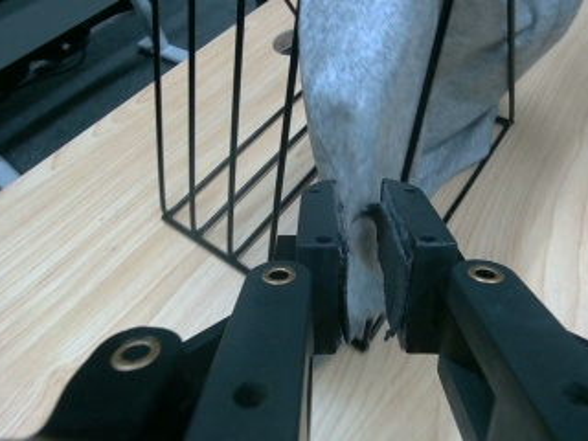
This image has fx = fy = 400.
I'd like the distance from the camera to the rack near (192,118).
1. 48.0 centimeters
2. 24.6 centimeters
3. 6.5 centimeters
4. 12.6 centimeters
2
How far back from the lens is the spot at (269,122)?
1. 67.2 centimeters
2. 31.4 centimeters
2
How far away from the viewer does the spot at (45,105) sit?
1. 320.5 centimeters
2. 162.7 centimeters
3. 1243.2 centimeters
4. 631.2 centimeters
2
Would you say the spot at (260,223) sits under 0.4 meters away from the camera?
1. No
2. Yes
2
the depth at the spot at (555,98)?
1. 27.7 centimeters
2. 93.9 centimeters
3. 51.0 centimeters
1
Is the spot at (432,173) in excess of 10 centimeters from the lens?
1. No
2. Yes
2
